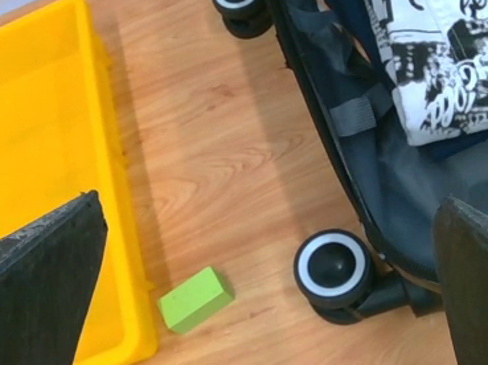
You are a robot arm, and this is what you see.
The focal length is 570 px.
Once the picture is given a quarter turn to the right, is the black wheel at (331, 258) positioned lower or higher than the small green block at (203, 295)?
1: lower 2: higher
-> 1: lower
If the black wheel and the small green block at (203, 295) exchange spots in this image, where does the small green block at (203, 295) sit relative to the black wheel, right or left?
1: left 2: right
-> 2: right
